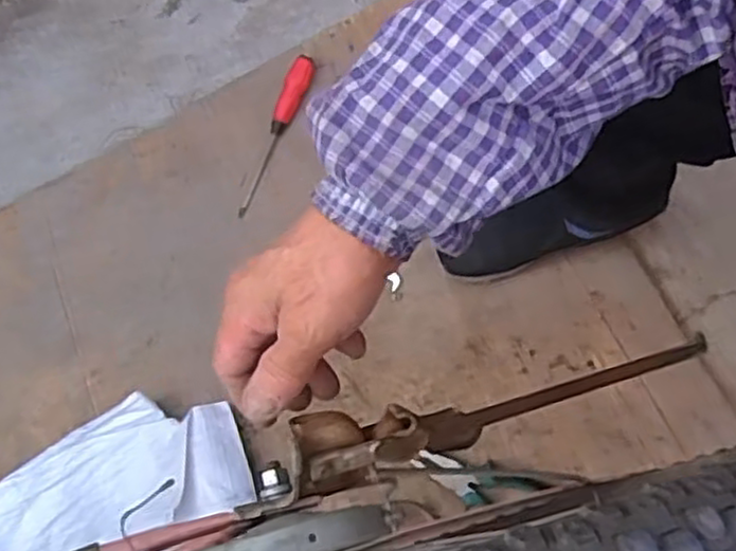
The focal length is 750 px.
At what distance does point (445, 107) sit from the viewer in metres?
0.331

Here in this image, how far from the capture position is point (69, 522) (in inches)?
34.64

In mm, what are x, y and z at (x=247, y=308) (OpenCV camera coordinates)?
(-63, 15, 381)

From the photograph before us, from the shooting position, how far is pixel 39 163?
1079 mm

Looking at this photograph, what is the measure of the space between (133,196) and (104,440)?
0.322 meters

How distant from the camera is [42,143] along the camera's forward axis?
1.090 m

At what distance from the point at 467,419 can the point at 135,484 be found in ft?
1.870

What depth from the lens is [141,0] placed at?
1.105 meters

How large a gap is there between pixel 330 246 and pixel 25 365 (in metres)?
0.772

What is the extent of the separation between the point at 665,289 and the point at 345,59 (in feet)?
1.617

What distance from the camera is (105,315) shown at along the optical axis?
38.32 inches

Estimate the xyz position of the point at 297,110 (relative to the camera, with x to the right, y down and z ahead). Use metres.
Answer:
(-0.095, -0.218, 0.956)

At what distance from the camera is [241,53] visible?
1028 millimetres

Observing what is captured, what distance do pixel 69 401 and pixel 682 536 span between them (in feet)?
2.903

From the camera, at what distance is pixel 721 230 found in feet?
2.805

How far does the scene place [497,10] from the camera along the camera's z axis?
1.070ft

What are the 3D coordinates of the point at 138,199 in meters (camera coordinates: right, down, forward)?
(-0.314, -0.107, 0.996)
